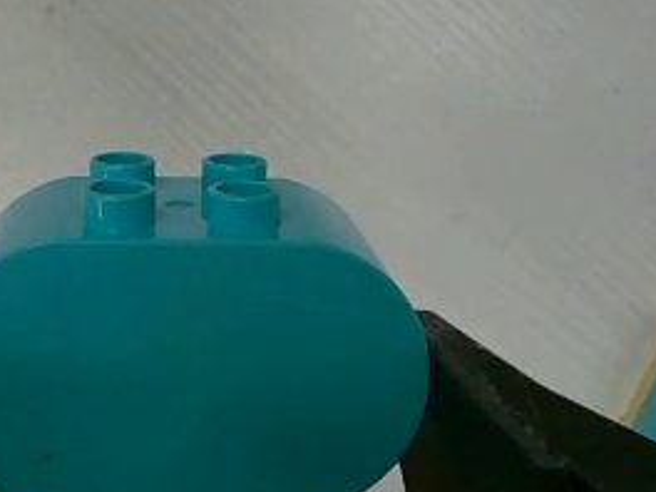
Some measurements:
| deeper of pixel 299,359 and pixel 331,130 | pixel 331,130 |
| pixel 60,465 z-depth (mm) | 122 |
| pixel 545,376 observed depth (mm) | 287 |
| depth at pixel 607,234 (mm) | 284 |
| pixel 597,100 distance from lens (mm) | 283 |
